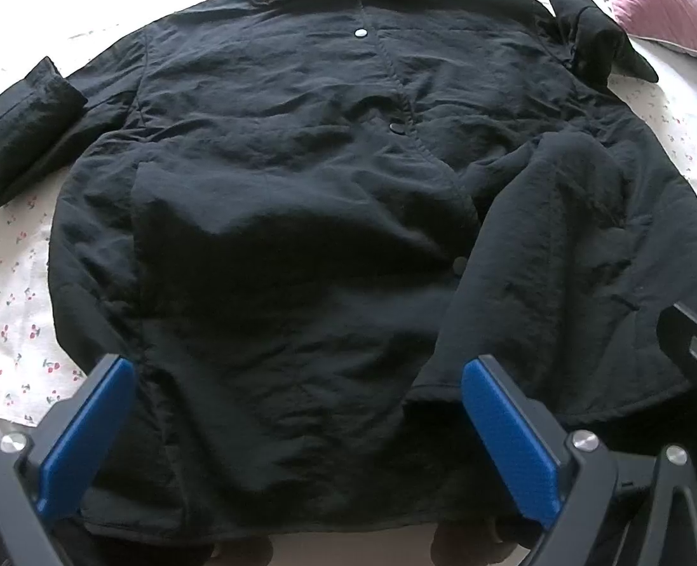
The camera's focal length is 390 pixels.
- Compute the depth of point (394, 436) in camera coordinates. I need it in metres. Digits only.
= 0.222
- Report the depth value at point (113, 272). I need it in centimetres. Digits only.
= 24.3
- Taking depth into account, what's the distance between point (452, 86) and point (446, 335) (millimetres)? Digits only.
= 278
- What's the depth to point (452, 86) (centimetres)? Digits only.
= 35.9
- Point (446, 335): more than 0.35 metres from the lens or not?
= no
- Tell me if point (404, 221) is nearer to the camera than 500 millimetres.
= yes
